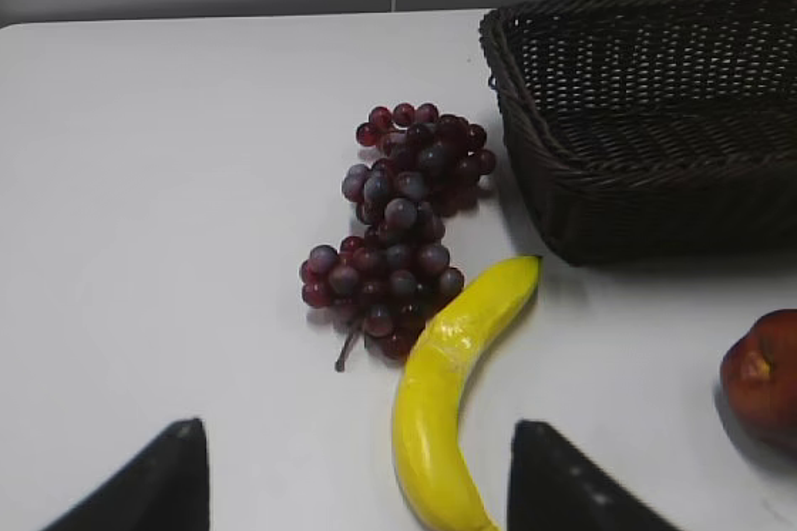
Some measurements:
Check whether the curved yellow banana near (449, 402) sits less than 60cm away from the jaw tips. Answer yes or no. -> Yes
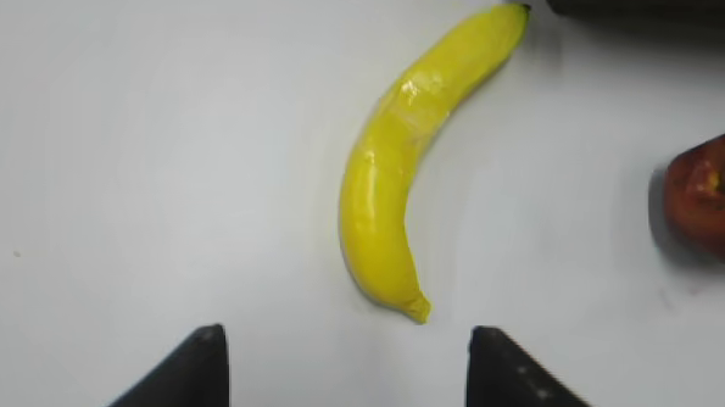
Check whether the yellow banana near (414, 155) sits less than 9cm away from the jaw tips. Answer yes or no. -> No
